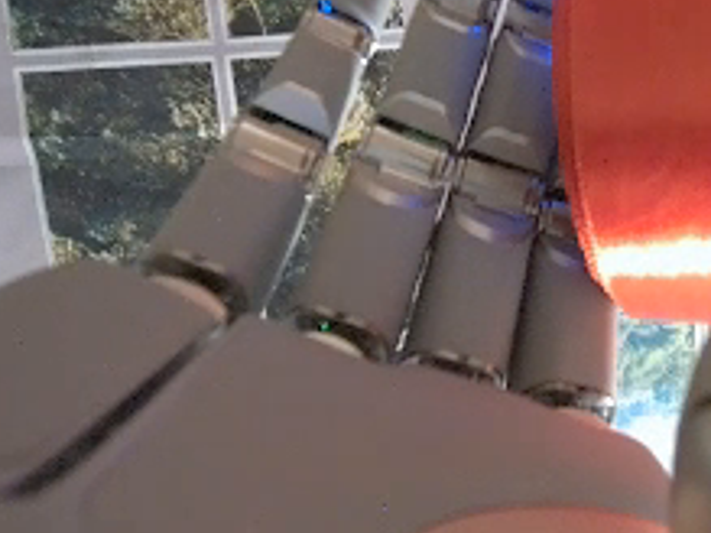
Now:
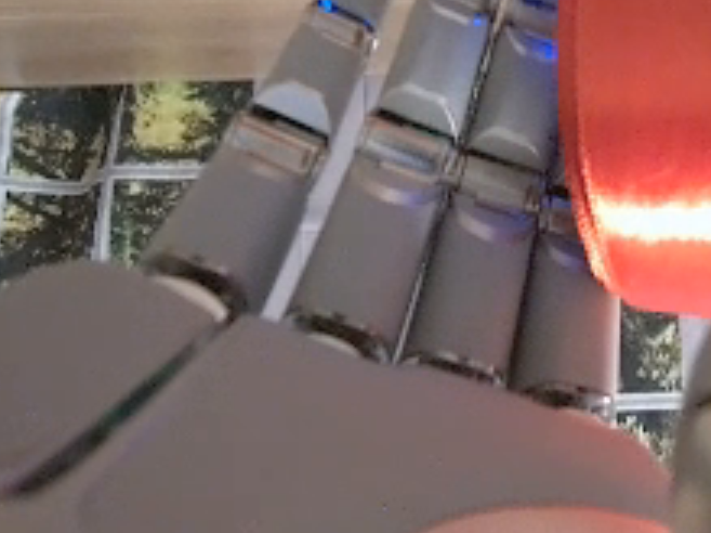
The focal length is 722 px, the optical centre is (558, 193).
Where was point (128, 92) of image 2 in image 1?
out of view
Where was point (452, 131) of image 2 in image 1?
moved
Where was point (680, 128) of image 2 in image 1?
moved
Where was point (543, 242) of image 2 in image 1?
moved
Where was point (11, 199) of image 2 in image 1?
out of view
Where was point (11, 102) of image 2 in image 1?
out of view
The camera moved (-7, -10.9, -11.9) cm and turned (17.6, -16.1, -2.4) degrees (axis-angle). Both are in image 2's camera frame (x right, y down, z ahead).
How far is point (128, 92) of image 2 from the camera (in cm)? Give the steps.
In image 1: out of view, so can't triangulate
Depth ~ 67.3 cm
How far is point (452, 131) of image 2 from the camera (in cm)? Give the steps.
In image 1: it moved, so can't triangulate
Depth ~ 11.5 cm
